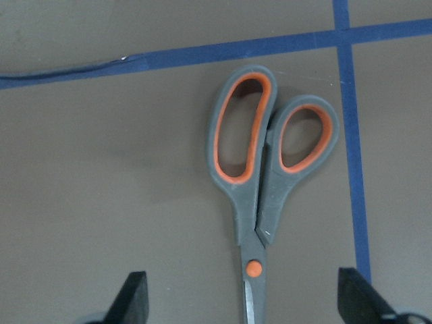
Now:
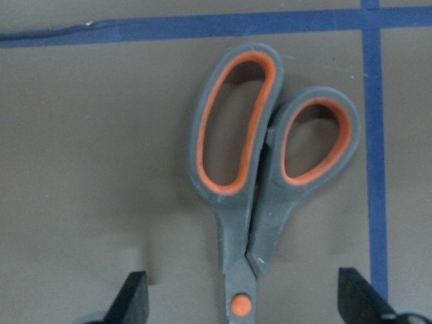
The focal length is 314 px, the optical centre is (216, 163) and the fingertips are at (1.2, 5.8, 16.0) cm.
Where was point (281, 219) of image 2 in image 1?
[281, 199]
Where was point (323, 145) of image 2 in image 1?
[311, 140]
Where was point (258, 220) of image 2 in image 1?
[263, 202]
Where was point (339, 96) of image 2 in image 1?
[321, 101]
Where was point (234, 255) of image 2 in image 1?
[246, 230]
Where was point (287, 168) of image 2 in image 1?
[283, 160]
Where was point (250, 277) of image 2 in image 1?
[260, 246]
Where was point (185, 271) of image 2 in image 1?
[208, 245]
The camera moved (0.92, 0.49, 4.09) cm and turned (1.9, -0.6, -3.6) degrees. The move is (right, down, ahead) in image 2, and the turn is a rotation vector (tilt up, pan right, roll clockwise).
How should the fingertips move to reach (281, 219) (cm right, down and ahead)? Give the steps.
Same point in image 1: (281, 199)
Lens distortion: small
Without the rotation = (281, 199) rotated by (-1.9, 0.6, 3.6) degrees = (282, 214)
Disparity in y = 214 − 219 = -5 px, too small to triangulate
Depth by eye ≈ 14.6 cm
Right of the camera = (x − centre x) × depth / focal length = (281 − 216) × 14.6 / 314 = 3.0 cm
Down from the camera = (y − centre y) × depth / focal length = (219 − 163) × 14.6 / 314 = 2.6 cm
Offset = (right, down, depth) − fingertips = (3.0, 2.6, 14.6) − (1.2, 5.8, 16.0) = (1.8, -3.2, -1.4) cm
Between the fingers? no
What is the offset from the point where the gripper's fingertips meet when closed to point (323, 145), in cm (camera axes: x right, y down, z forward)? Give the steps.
Same point in image 1: (311, 140)
Lens distortion: small
Without the rotation = (311, 140) rotated by (-1.9, 0.6, 3.6) degrees = (315, 157)
Disparity in y = 157 − 145 = 12 px
Pixels from centre = 157 − 163 = -6 px
Depth = (focal length × move down − pixels from centre × move ahead) / disparity = (314 × 0.49 − (-6) × 4.09) / 12 = (153.86 − (-24.54)) / 12 = 178.4 / 12 = 14.9 cm
Right of the camera = (x − centre x) × depth / focal length = (323 − 216) × 14.9 / 314 = 5.1 cm
Down from the camera = (y − centre y) × depth / focal length = (145 − 163) × 14.9 / 314 = -0.9 cm
Offset = (right, down, depth) − fingertips = (5.1, -0.9, 14.9) − (1.2, 5.8, 16.0) = (3.9, -6.7, -1.1) cm
Between the fingers? no
